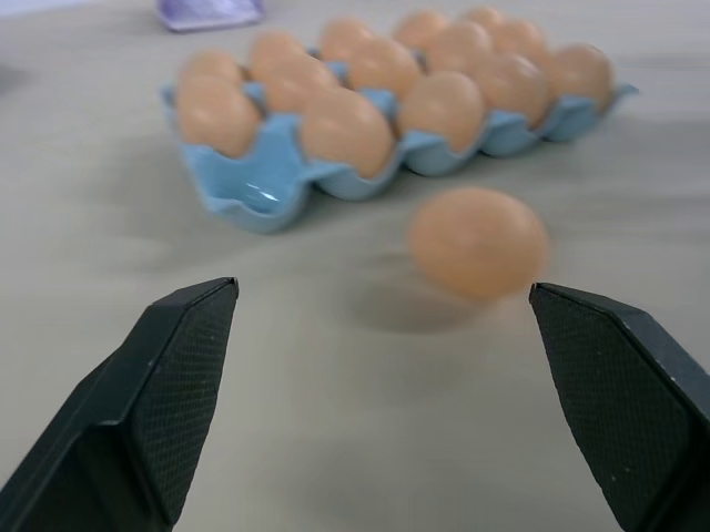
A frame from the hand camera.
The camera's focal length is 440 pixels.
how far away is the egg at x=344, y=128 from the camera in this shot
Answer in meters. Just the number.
0.203

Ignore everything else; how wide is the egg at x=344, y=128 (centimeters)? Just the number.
4.7

